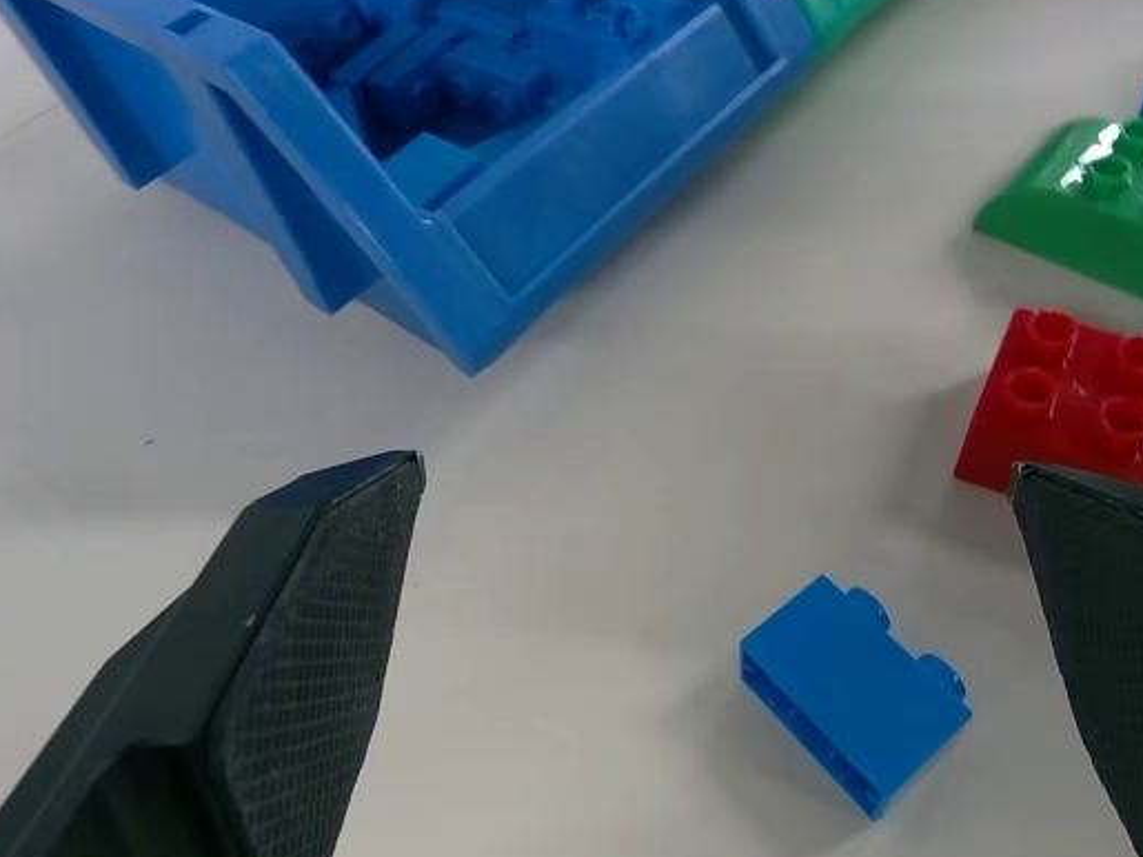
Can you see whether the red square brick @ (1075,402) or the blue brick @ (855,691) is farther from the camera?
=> The red square brick
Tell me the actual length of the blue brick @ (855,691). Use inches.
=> 1.2 in
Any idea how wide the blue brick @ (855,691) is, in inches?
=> 0.9 in
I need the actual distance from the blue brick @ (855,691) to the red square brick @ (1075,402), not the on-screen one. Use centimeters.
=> 6.9 cm
